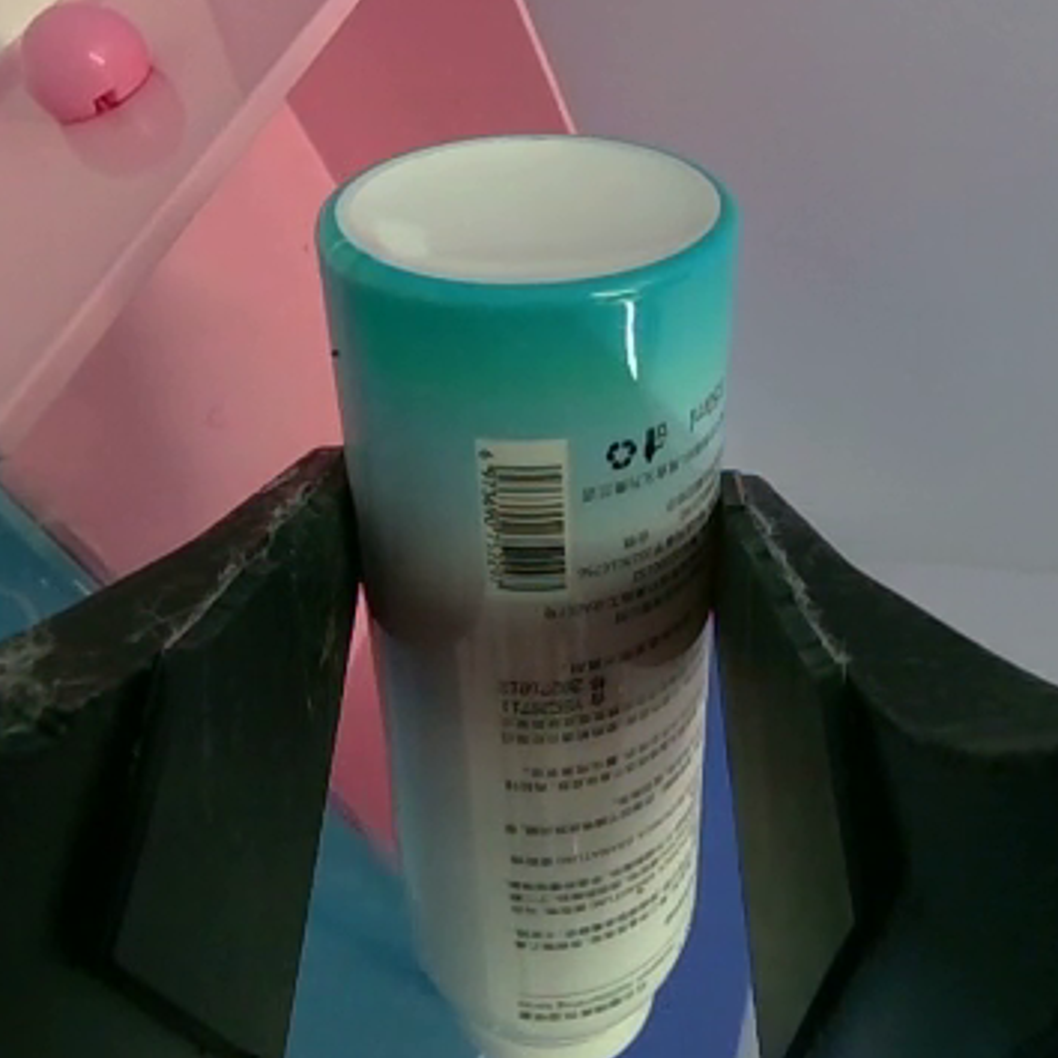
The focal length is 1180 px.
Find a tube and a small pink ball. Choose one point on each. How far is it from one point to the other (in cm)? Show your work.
Tube: at (527, 407), depth ≈ 11.1 cm
Small pink ball: at (88, 61), depth ≈ 17.4 cm
Gap in the image plane ≈ 8.4 cm
Depth gap = 17.4 - 11.1 = 6.3 cm
Distance = sqrt(gap in the image plane^2 + depth gap^2) = sqrt(8.4^2 + 6.3^2) = 10.5 cm
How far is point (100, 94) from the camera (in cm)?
17.4
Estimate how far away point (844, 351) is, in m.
0.40
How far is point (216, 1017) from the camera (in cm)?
9.2
